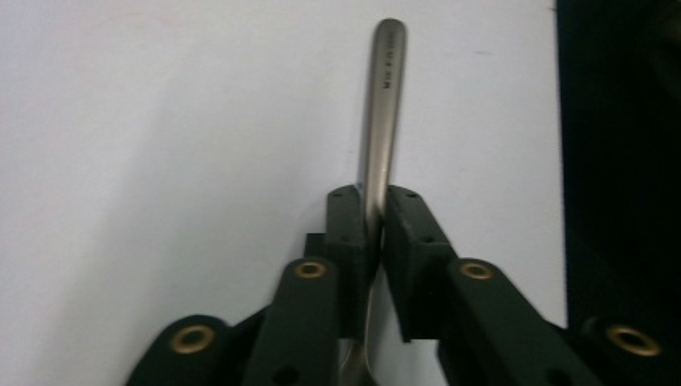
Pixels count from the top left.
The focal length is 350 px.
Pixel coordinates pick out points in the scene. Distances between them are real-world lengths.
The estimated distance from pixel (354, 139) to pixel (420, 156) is 1 inch.
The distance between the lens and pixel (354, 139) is 5 inches.
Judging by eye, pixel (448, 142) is 5 inches from the camera.
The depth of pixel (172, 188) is 5 inches.
